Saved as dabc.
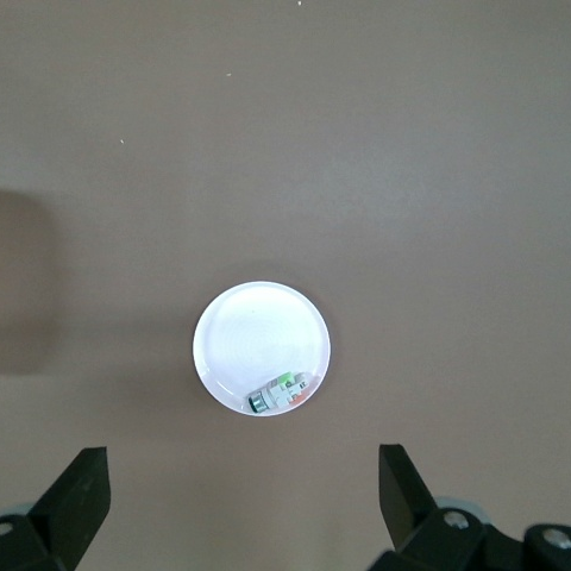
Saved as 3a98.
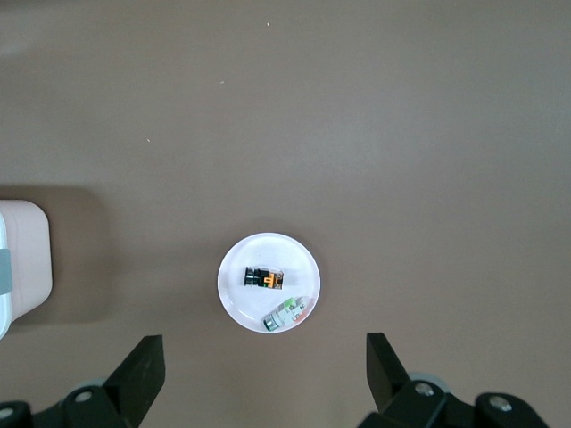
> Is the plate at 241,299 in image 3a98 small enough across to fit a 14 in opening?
Yep
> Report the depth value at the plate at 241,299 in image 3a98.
It's about 25.0 in away.
